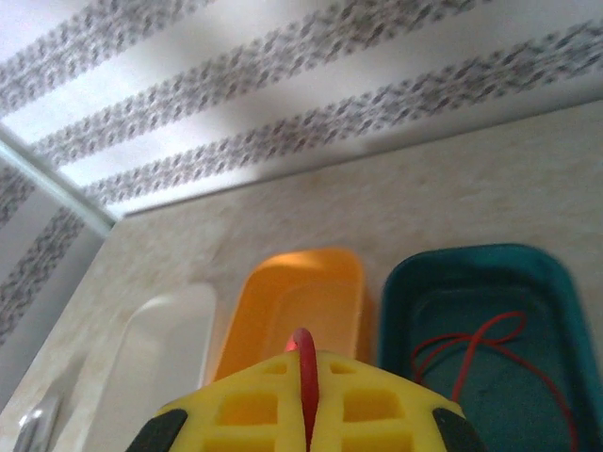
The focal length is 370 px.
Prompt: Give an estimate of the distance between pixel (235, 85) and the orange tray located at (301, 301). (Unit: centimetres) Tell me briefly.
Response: Close to 35.4 centimetres.

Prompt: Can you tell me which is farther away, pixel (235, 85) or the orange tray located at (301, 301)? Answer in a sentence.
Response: Pixel (235, 85) is more distant.

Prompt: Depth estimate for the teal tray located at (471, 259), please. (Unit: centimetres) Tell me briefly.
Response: About 37.1 centimetres from the camera.

